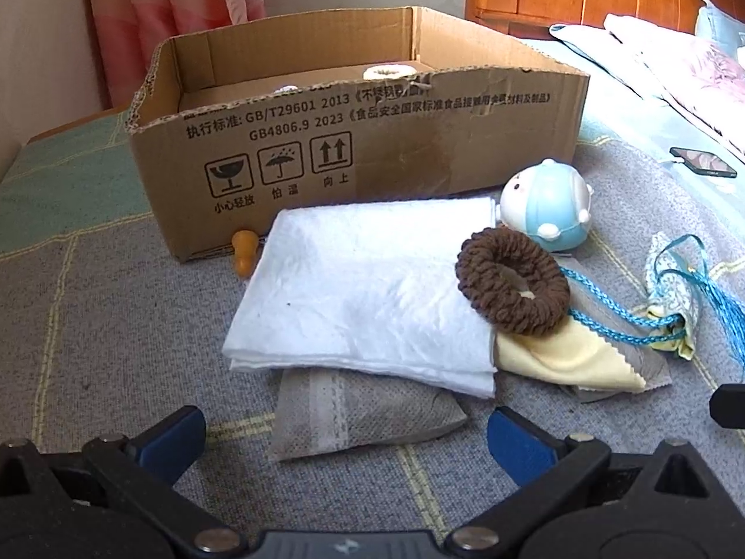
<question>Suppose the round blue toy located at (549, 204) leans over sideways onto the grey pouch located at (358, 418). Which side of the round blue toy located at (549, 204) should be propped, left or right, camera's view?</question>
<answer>Left</answer>
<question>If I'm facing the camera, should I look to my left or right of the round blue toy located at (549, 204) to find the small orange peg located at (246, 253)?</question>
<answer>Right</answer>
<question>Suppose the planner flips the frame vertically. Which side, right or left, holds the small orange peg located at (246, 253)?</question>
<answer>Left</answer>
